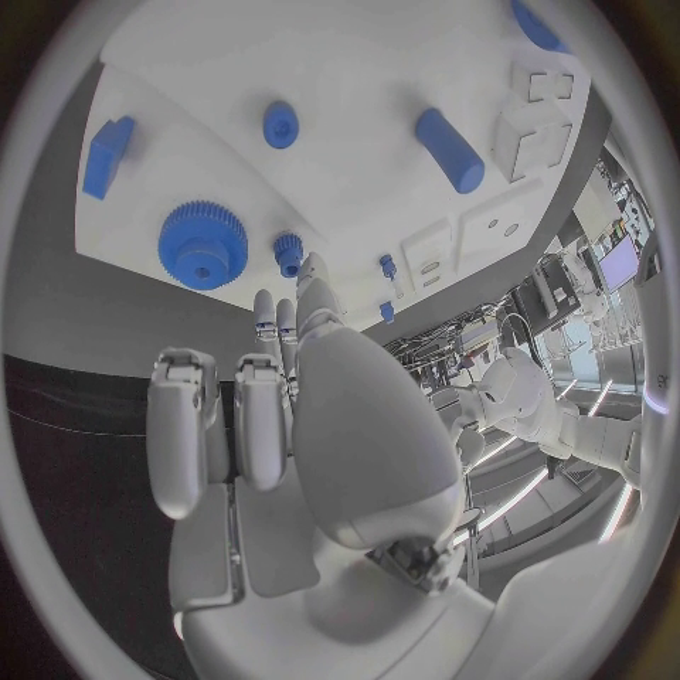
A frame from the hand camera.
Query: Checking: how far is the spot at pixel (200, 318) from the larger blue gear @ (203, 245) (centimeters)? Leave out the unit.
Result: 11.8
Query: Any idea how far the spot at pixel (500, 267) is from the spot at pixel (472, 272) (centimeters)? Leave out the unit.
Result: 10.4
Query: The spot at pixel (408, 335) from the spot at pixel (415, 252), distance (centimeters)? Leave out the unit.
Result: 40.1
